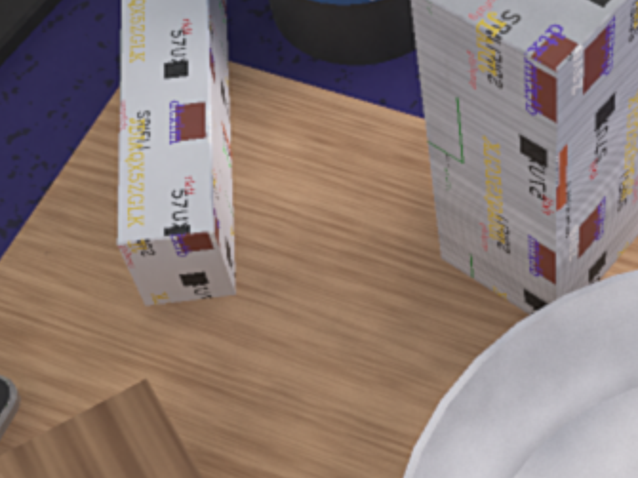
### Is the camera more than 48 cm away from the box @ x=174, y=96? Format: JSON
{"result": true}

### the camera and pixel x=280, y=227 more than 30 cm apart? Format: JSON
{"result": true}

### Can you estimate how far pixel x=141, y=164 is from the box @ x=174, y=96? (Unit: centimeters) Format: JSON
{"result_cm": 4}

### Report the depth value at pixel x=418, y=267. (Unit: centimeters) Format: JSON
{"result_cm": 59}

